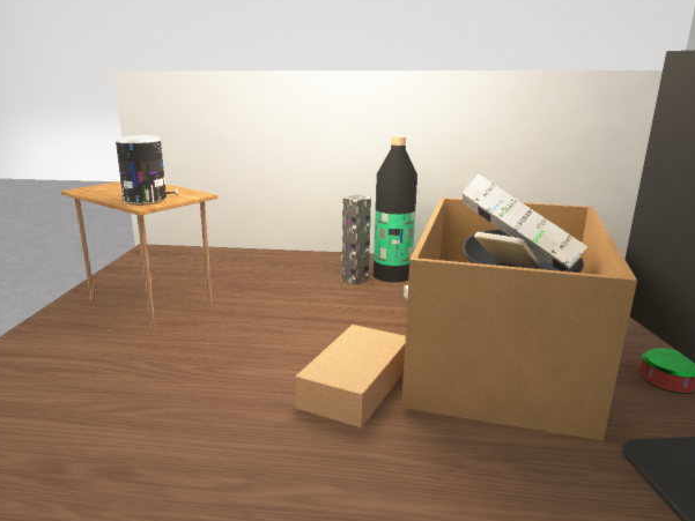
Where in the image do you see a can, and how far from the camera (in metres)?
[141, 170], 0.945 metres

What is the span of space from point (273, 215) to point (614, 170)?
81.6cm

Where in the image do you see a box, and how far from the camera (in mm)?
(523, 224), 878 mm

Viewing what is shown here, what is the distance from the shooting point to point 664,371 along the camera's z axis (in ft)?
2.78

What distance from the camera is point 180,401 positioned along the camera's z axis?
0.80 m

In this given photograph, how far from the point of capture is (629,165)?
4.404 ft

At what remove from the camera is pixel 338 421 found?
2.500ft

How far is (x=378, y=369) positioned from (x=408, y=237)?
0.50m

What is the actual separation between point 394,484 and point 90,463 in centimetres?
36.6

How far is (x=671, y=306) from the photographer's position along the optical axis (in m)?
0.74

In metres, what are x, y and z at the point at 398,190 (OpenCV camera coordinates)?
(0.105, -0.147, 1.202)

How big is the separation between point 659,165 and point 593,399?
31.5 cm

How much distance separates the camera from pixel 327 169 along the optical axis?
140.9 cm

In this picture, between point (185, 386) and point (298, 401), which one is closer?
point (298, 401)

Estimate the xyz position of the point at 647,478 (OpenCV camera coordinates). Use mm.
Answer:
(343, 251, 660)

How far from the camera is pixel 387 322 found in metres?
1.06

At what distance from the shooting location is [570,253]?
0.85 m
